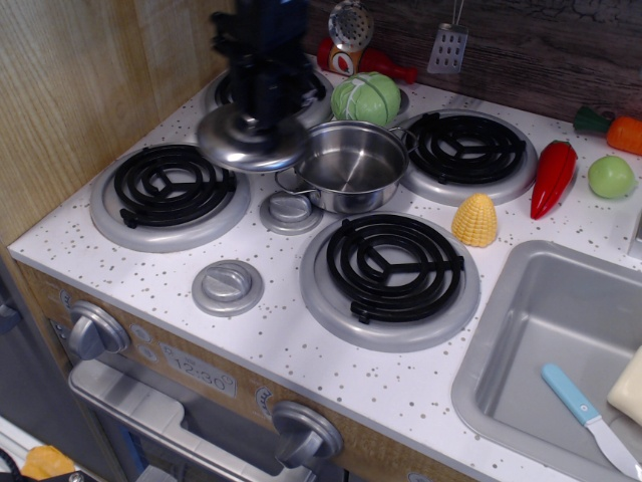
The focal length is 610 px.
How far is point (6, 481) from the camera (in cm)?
24.9
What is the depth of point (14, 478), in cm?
25.0
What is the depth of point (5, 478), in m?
0.250
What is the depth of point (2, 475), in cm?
25.1
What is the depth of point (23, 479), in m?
0.250
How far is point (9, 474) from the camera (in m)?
0.251
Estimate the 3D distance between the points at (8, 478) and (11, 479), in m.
0.001
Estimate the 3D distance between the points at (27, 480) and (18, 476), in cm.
0.5
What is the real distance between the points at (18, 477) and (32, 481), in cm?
0.7
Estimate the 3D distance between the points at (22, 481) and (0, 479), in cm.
0.9
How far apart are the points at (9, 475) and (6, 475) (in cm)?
0.1
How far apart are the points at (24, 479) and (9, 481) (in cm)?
0.6
